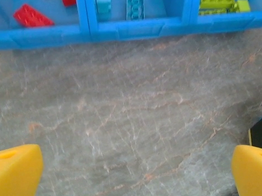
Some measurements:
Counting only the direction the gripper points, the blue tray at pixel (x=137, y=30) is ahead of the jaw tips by 26.6 cm.
